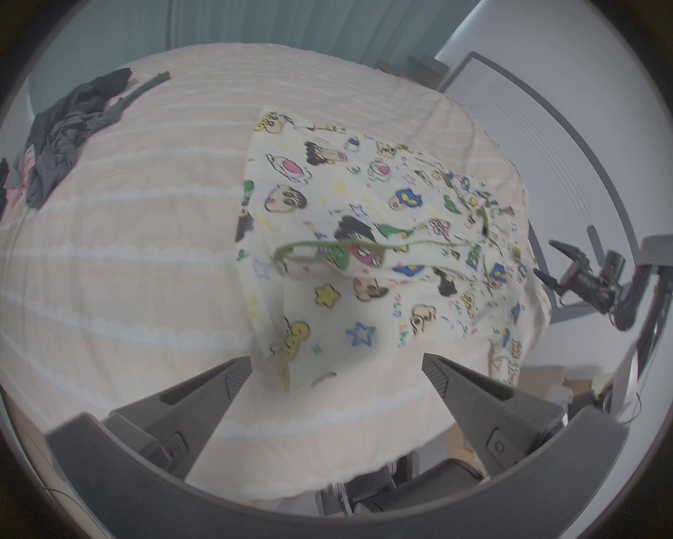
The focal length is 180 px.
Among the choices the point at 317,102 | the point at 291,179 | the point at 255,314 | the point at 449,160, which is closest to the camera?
the point at 255,314

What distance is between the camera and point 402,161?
0.29m

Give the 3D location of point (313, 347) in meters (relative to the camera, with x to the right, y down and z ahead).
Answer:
(-0.020, 0.067, 0.151)

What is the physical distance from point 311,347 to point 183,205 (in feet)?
0.65

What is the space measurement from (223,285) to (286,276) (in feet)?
0.19

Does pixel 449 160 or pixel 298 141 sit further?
pixel 449 160

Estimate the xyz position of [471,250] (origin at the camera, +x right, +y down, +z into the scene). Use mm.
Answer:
(238, -35, 274)

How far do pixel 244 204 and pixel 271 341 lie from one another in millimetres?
140

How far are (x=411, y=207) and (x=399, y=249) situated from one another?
0.272 ft

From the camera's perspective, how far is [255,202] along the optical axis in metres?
0.18

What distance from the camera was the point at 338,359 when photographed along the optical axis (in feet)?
0.51

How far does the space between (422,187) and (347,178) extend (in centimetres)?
13.8

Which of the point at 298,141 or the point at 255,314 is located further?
the point at 298,141

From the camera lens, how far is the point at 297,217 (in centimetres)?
18.6

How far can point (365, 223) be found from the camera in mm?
213

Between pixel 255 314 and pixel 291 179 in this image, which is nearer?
pixel 255 314

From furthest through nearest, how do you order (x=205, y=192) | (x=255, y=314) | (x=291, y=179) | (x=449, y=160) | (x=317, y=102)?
1. (x=449, y=160)
2. (x=317, y=102)
3. (x=291, y=179)
4. (x=205, y=192)
5. (x=255, y=314)

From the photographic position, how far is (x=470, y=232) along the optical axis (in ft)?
0.94

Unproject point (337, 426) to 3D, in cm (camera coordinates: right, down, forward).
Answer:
(0.1, 14.1, 13.5)

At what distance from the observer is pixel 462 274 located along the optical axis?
248 mm

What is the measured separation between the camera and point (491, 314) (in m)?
0.25

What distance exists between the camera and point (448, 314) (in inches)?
8.34

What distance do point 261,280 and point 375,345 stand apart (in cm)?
12.4
